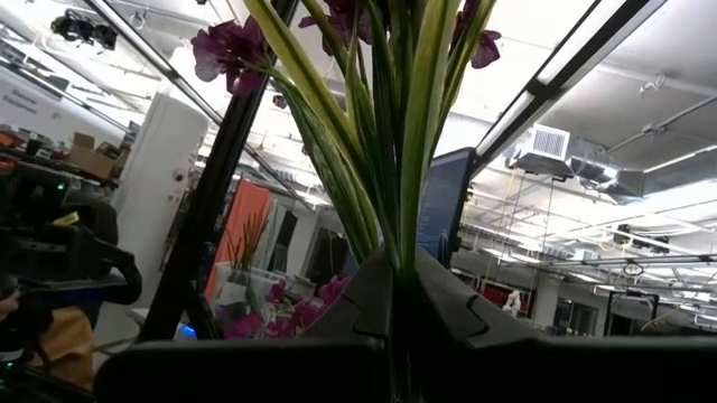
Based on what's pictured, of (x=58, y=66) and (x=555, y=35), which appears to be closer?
(x=555, y=35)

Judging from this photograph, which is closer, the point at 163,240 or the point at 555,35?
the point at 555,35

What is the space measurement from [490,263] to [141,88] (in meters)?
5.15

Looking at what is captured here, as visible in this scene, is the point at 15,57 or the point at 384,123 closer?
the point at 384,123

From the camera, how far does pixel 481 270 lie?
4.87m

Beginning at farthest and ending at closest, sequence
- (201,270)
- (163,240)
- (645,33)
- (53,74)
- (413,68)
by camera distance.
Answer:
1. (53,74)
2. (163,240)
3. (645,33)
4. (201,270)
5. (413,68)

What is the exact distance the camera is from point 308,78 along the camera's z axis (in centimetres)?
10.0

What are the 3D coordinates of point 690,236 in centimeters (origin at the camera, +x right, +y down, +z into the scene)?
(420.2, 42.8, 457.9)

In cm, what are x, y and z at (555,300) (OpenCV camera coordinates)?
(255.4, 129.2, 476.7)

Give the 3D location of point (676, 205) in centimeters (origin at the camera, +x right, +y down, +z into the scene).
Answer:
(339.1, 2.2, 386.6)

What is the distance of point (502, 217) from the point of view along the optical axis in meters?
4.95

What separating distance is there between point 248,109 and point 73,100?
5.77 metres

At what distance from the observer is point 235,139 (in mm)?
553

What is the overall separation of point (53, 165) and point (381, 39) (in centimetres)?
391.7

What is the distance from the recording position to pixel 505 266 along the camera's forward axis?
4.88 metres

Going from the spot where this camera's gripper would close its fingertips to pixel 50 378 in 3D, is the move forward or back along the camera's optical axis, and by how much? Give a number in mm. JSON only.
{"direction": "forward", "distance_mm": 446}

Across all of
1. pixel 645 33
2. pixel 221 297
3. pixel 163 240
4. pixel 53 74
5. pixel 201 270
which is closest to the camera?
pixel 201 270

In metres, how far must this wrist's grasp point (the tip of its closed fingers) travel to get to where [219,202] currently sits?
0.49

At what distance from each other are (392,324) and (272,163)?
17.146ft

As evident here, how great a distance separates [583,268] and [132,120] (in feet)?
21.18

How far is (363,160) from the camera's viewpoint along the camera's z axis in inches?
4.01

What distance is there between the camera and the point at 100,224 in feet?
3.75

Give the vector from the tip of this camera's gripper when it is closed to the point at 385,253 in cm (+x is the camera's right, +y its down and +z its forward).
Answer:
(-0.4, -0.5, -1.3)

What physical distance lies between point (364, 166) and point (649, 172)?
189.23 inches

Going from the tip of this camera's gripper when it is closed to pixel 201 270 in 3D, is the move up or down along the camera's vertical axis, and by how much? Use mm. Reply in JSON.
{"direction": "down", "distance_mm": 80}

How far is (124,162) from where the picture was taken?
3546 mm

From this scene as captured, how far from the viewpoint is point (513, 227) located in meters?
4.94
